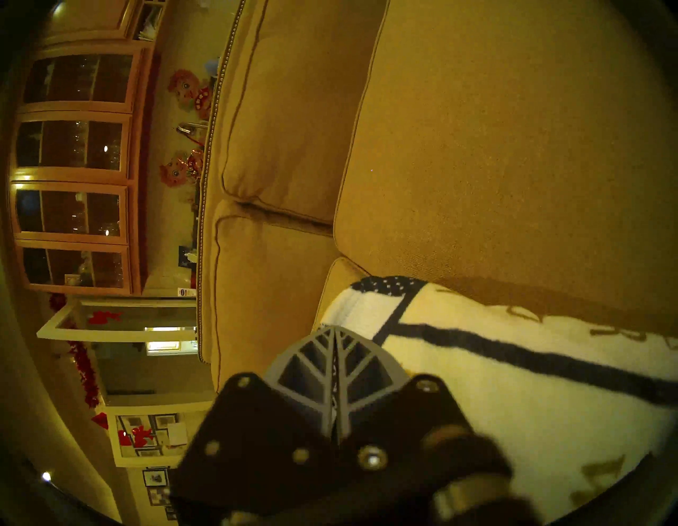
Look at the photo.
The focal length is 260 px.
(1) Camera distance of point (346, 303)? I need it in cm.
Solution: 22.9 cm.
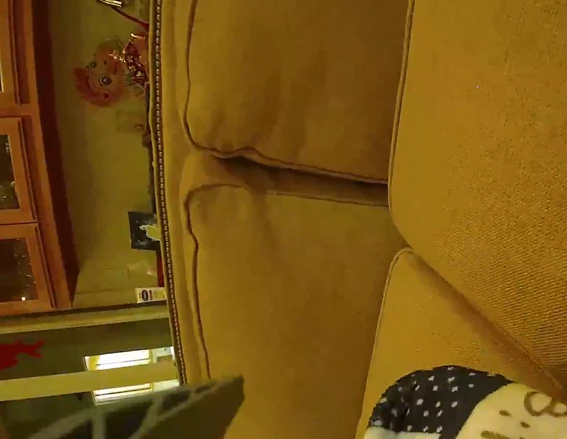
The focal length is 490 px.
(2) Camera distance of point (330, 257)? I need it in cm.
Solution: 63.1 cm.
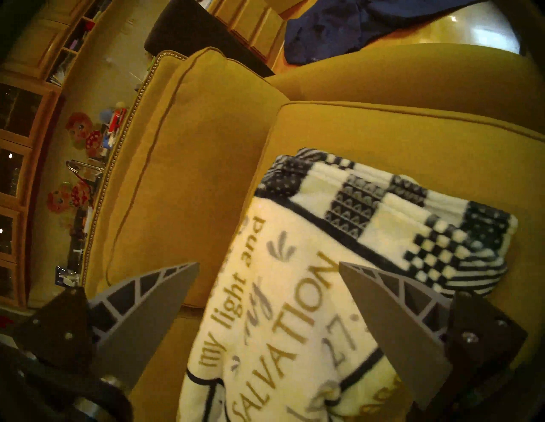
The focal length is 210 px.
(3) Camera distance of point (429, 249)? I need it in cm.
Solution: 17.3 cm.
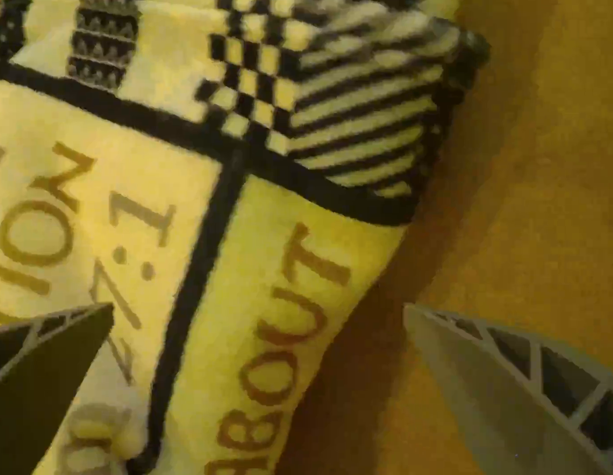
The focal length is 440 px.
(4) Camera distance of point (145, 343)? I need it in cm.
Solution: 17.7 cm.
